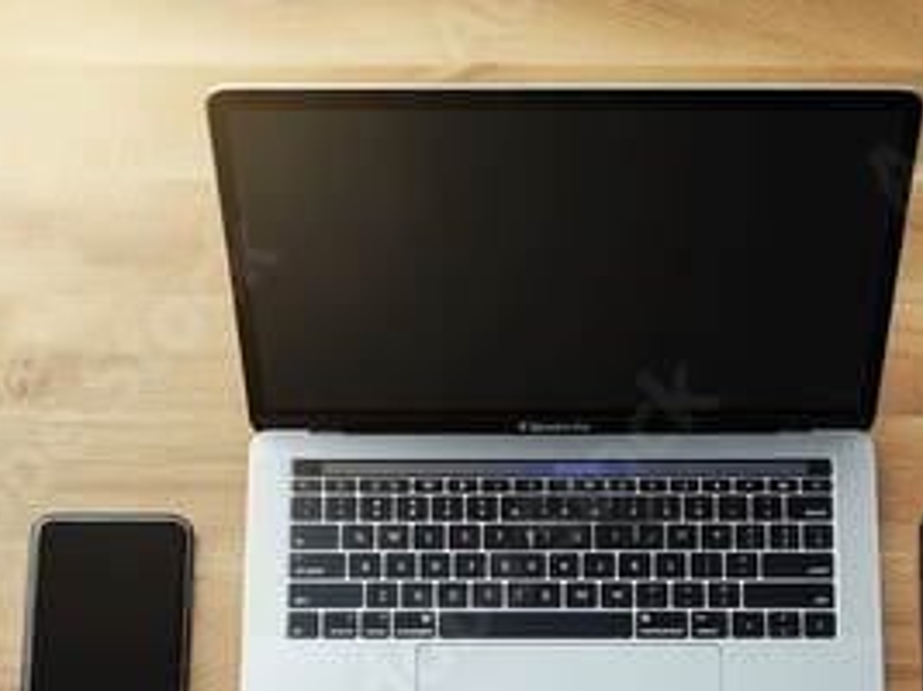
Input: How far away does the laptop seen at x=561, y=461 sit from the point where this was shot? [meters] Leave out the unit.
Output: 1.289
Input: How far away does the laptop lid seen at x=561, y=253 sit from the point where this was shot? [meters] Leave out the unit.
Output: 1.237
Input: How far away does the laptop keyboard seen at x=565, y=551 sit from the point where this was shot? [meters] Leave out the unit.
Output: 1.280
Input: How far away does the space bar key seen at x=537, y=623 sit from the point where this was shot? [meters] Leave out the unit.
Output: 1.273
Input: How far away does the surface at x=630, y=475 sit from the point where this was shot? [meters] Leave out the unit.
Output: 1.288
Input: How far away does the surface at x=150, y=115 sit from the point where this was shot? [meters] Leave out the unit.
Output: 1.364
